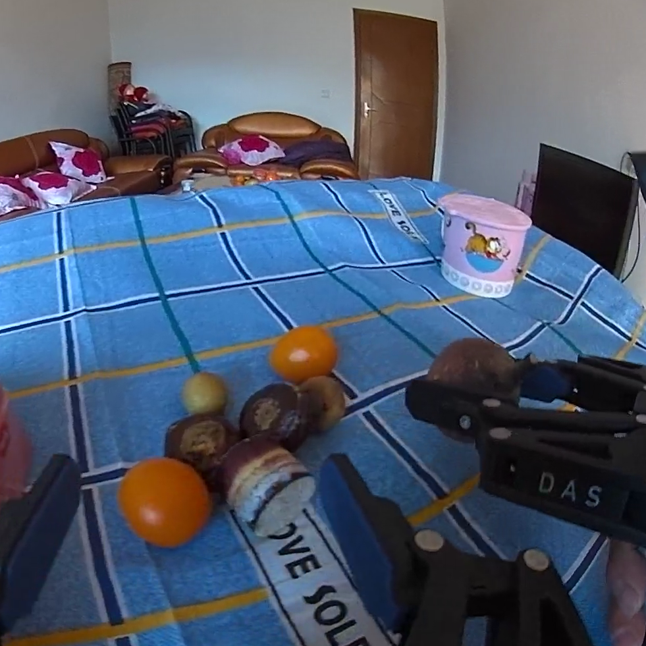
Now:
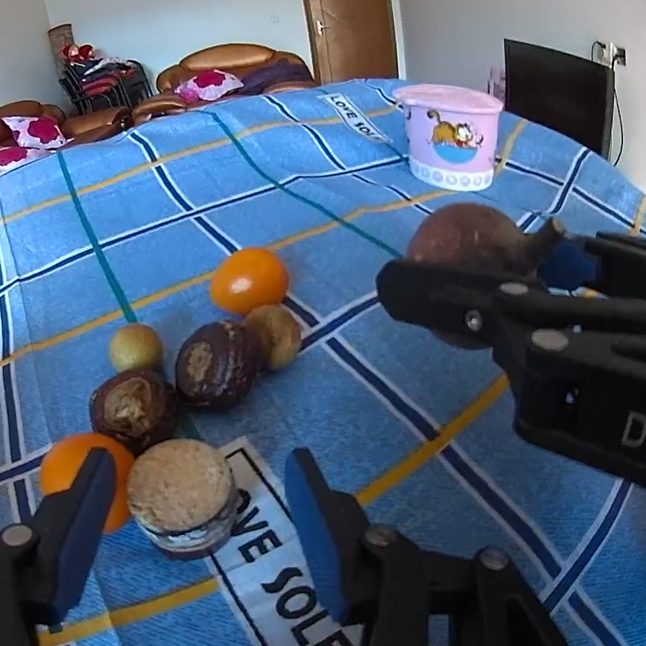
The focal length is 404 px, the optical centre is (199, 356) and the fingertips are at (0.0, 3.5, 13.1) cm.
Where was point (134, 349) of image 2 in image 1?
[207, 394]
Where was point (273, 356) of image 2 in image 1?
[323, 418]
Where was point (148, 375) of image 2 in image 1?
[221, 420]
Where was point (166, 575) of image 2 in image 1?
[223, 581]
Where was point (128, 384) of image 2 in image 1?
[205, 424]
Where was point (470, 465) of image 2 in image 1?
[469, 521]
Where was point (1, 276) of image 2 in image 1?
[67, 302]
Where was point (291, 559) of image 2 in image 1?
[328, 578]
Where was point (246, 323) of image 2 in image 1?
[304, 388]
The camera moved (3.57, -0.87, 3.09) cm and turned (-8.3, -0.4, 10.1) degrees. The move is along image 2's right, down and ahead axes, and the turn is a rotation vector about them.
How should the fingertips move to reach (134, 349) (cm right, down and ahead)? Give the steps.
Same point in image 1: (207, 394)
Lens distortion: small
Without the rotation = (207, 394) rotated by (8.3, 0.4, -10.1) degrees = (211, 333)
Parallax in x = 211 - 134 = 77 px
Pixels from centre = 211 - 199 = 12 px
Depth = (focal length × move right - pixels from centre × move ahead) / parallax = (404 × 3.57 - 12 × 3.09) / 77 = (1442.28 - 37.08) / 77 = 1405.2 / 77 = 18.2 cm
Right of the camera = (x - centre x) × depth / focal length = (134 - 199) × 18.2 / 404 = -2.9 cm
Down from the camera = (y - centre y) × depth / focal length = (349 - 356) × 18.2 / 404 = -0.3 cm
From the fingertips = (right, down, depth) - fingertips = (-2.9, -0.3, 18.2) - (0.0, 3.5, 13.1) = (-2.9, -3.8, 5.1) cm
Would the fingertips close on that exact spot? no
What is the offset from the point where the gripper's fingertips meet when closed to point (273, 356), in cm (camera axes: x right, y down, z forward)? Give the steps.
Same point in image 1: (323, 418)
Lens distortion: too large to triangulate
Depth by eye ≈ 16.6 cm
Right of the camera = (x - centre x) × depth / focal length = (273 - 199) × 16.6 / 404 = 3.0 cm
Down from the camera = (y - centre y) × depth / focal length = (356 - 356) × 16.6 / 404 = 0.0 cm
From the fingertips = (right, down, depth) - fingertips = (3.0, 0.0, 16.6) - (0.0, 3.5, 13.1) = (3.0, -3.5, 3.5) cm
Would the fingertips close on that exact spot? no
